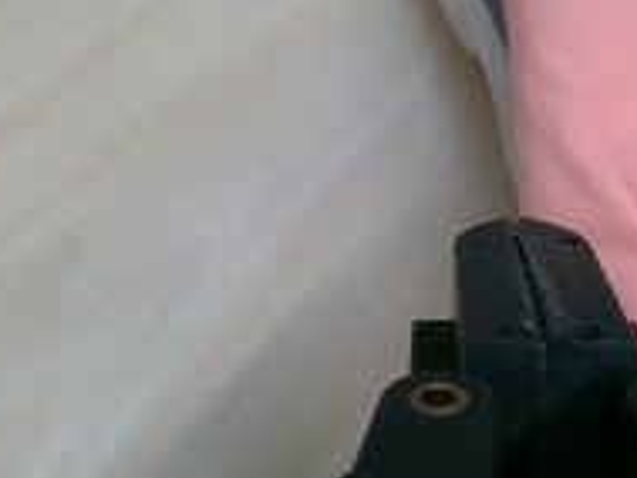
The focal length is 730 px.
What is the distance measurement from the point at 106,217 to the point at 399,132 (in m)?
0.064

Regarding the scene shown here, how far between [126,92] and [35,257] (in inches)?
1.60

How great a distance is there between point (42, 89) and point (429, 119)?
0.281 ft

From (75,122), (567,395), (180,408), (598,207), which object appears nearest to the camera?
(567,395)

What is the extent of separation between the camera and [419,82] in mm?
168

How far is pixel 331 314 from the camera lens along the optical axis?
0.498ft

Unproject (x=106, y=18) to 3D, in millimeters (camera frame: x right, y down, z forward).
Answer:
(-47, -51, 179)

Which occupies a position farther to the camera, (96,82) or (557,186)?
(96,82)

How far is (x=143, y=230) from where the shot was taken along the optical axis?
0.528ft

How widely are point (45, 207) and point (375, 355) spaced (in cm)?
7.6

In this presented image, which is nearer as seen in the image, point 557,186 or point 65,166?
point 557,186

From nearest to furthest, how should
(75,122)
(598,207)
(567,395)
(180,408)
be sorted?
(567,395)
(598,207)
(180,408)
(75,122)

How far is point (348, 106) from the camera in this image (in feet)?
0.548

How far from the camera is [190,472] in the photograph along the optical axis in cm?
14.5

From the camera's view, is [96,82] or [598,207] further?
[96,82]

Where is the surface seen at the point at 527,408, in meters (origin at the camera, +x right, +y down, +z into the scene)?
(0.023, 0.018, 0.076)

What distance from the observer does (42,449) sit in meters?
0.149

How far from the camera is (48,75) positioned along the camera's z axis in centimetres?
17.5

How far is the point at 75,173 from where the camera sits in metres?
0.166

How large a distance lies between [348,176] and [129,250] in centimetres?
4.8

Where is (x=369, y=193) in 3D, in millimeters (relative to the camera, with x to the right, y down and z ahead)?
(12, -10, 160)

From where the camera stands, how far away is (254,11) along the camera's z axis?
0.580 ft

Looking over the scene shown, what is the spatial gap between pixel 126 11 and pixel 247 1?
0.028m
